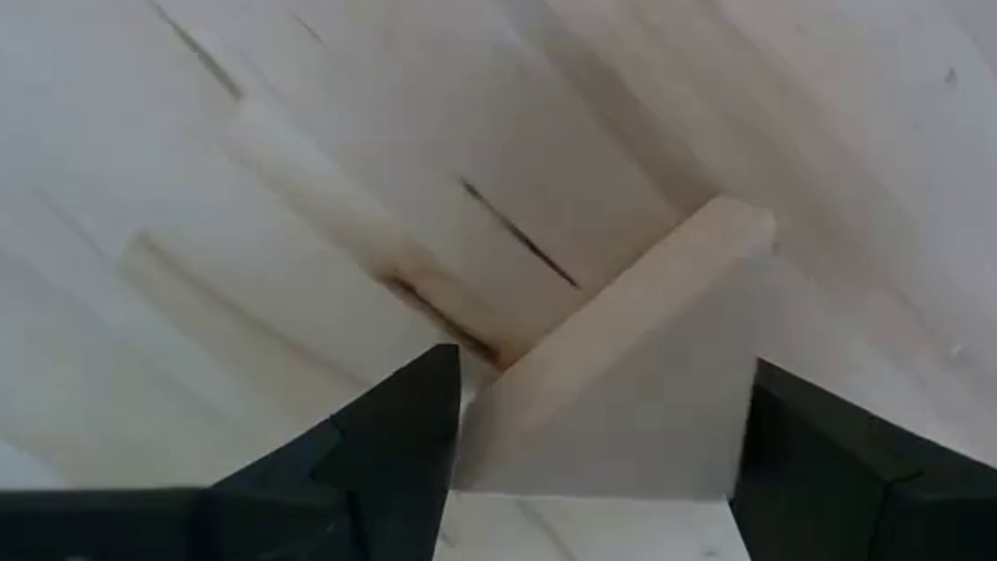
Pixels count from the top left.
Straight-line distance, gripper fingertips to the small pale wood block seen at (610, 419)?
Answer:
Roughly 2.5 centimeters.
